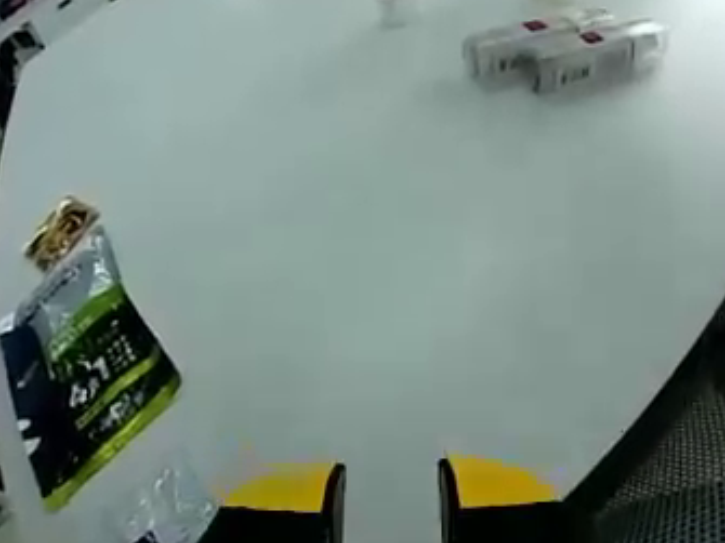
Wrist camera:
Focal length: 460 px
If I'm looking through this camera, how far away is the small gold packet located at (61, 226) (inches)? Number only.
12.0
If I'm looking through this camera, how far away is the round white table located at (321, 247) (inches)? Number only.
9.0
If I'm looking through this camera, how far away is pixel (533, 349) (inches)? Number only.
6.9
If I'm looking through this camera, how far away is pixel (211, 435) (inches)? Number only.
7.3
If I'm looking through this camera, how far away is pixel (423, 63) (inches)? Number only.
12.2
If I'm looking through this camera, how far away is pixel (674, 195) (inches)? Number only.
7.7
